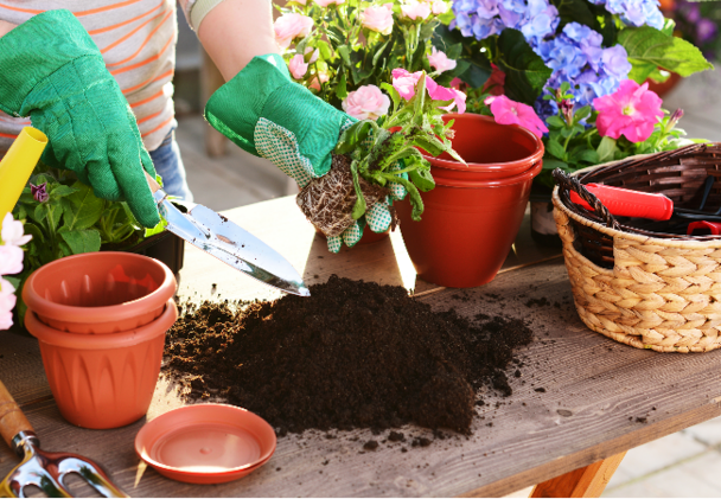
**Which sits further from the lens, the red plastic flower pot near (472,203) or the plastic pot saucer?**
red plastic flower pot

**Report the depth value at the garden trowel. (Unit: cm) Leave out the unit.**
97.4

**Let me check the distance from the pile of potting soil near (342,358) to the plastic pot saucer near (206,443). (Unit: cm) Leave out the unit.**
15.3

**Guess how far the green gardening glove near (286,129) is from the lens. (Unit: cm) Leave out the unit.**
96.6

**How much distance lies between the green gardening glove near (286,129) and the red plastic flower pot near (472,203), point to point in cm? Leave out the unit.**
21.8

